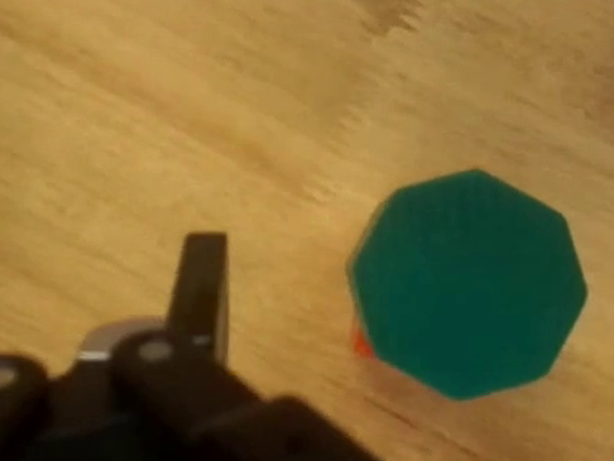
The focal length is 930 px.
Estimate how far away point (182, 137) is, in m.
0.227
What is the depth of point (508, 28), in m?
0.228
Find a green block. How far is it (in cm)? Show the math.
Pixel: (466, 268)
Edge pixels: (369, 230), (564, 338)
Size in the image = √((564 - 369)² + (338 - 230)²) = 223 px
True size ≈ 3.7 cm
Depth = focal length × true size / size in the image = 930 × 3.7 / 223 = 15.4 cm
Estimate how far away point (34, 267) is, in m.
0.225
